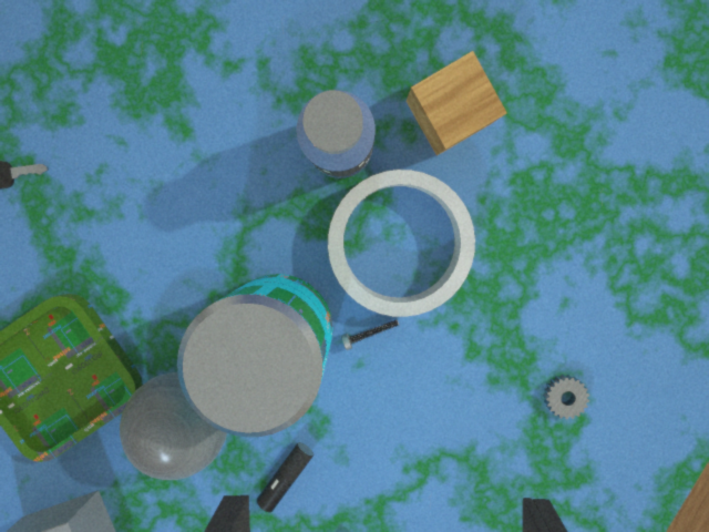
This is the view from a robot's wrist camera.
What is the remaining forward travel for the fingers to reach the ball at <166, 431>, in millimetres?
About 197 mm.
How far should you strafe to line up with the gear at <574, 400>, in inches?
Approximately 5.2 in right.
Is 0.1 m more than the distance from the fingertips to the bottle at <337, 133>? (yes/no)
no
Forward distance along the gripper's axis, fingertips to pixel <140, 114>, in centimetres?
About 26.3 cm.
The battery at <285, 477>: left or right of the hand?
Left for the battery at <285, 477>.
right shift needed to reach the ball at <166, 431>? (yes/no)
no
